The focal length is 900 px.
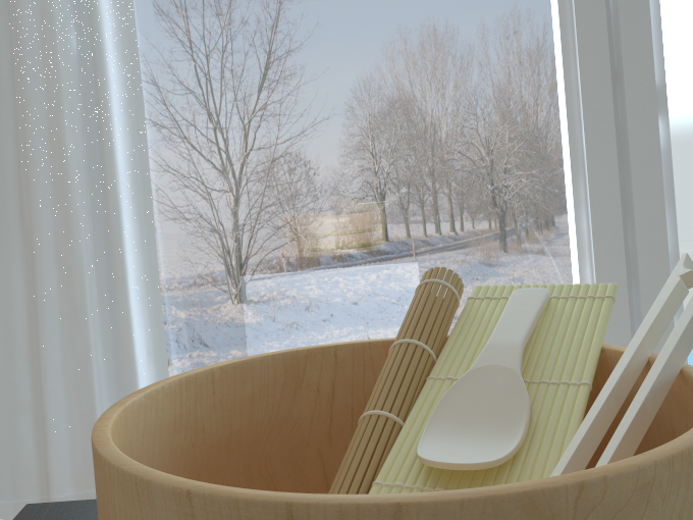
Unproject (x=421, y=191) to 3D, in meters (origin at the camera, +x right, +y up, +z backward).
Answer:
(0.16, 0.15, -1.93)

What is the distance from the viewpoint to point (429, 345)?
695 millimetres

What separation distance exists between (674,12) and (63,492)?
1573 mm

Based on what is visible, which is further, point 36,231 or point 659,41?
point 659,41

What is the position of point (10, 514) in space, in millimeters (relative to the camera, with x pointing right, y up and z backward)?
(-642, -486, -1723)

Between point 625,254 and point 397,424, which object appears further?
point 625,254

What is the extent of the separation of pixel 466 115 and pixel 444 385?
1.33 metres

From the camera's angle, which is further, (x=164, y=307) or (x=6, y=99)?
(x=164, y=307)

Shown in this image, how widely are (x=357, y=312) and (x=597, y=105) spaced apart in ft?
2.17

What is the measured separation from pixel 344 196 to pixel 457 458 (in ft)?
4.55

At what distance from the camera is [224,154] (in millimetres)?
1907

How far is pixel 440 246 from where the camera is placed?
1940mm

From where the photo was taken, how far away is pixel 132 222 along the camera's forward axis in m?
1.77

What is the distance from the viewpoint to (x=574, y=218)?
193 centimetres

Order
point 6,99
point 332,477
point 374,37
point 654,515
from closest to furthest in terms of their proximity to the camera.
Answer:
point 654,515, point 332,477, point 6,99, point 374,37

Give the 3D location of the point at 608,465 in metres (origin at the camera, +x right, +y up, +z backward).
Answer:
(0.12, -0.09, -0.41)

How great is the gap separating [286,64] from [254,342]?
60 centimetres

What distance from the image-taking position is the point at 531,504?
0.39m

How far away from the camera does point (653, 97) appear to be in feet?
6.21

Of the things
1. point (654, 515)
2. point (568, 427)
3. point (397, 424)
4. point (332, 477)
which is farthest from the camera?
point (332, 477)

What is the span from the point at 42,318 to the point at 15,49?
53 centimetres

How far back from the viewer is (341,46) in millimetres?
1893

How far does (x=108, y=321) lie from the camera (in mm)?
1776
